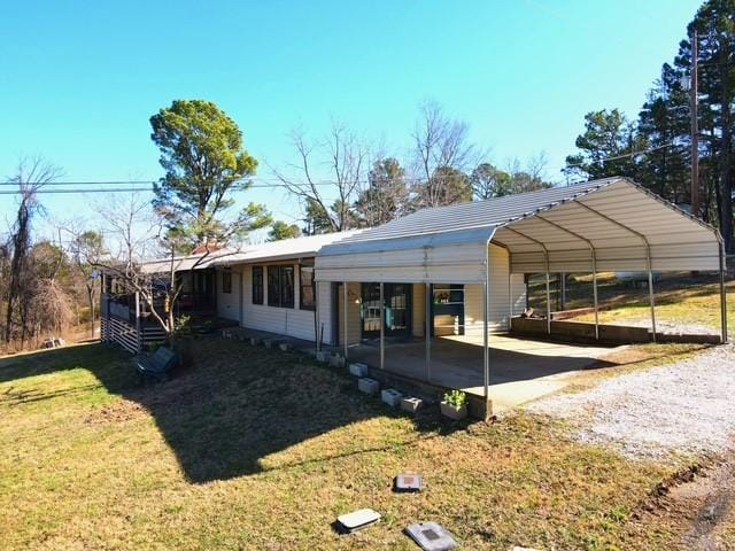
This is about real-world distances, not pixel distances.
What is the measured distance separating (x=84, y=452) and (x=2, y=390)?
698 cm

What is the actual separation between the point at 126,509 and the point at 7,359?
16511mm

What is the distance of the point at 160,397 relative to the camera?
30.6 ft

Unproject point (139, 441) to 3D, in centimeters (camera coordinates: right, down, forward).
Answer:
(-334, 243, 682)

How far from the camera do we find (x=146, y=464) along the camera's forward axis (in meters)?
5.84

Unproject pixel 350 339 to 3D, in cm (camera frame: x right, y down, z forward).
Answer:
(-40, 154, 1125)

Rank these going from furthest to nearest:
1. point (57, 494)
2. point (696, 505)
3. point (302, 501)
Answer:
1. point (57, 494)
2. point (302, 501)
3. point (696, 505)

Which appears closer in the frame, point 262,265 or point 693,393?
point 693,393

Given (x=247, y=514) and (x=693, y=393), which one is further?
(x=693, y=393)

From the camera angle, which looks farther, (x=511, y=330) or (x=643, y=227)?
(x=511, y=330)

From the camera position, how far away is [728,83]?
2048 centimetres

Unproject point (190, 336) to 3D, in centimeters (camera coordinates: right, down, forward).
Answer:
(-543, 188, 1423)

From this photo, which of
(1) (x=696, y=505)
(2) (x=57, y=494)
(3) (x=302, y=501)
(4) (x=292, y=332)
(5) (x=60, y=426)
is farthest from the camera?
(4) (x=292, y=332)

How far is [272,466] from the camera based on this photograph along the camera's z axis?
5344mm

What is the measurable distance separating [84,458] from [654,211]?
9.55 meters

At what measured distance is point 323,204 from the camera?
91.2 feet

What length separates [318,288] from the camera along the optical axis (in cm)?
1157

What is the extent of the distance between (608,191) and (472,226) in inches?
87.1

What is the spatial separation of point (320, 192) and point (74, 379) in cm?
1810

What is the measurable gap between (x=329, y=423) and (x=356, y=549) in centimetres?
301

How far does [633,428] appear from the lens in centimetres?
520

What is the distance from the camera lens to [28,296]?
838 inches

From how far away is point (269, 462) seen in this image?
216 inches
